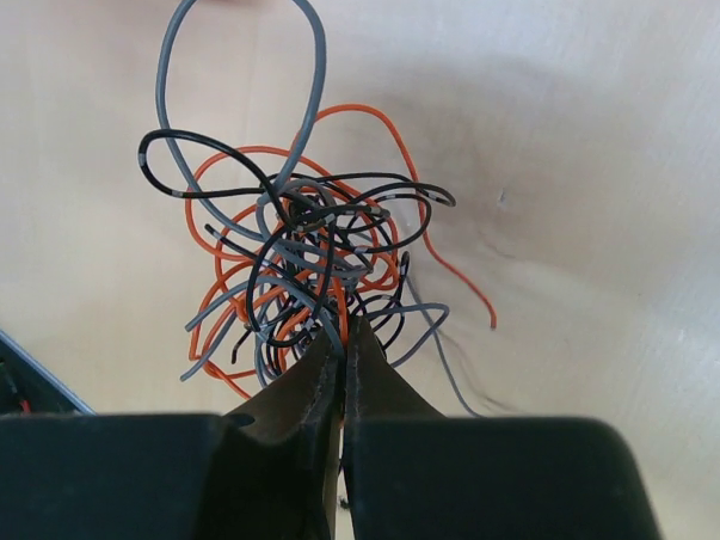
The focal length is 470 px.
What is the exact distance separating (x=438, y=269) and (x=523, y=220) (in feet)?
0.142

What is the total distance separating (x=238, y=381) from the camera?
309mm

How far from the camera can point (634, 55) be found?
148 millimetres

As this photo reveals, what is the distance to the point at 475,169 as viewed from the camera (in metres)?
0.186

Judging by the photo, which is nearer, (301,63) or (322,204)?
(322,204)

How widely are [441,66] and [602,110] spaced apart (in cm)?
6.1

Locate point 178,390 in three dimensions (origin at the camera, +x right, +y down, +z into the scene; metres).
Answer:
(-0.135, 0.089, 0.351)

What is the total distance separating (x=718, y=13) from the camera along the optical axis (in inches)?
5.32

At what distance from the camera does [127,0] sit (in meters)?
0.255

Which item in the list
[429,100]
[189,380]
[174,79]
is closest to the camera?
[429,100]

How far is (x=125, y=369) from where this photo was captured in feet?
1.257

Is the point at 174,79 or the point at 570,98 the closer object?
the point at 570,98

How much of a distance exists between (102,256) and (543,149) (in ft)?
1.033

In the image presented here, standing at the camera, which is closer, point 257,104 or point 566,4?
point 566,4

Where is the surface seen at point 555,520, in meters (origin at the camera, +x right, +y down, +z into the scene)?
(0.012, 0.016, 0.029)

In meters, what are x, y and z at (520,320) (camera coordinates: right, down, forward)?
(0.067, 0.021, 0.197)

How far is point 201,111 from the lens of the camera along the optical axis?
25.2cm

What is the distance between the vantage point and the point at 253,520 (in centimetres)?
4.3

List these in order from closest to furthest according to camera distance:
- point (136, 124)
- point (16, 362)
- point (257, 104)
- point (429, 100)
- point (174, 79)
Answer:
point (429, 100) < point (257, 104) < point (174, 79) < point (136, 124) < point (16, 362)

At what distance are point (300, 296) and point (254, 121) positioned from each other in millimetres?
134

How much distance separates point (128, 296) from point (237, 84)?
19.3cm

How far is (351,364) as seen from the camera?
0.103m

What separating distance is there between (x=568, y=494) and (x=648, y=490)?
8.12 inches
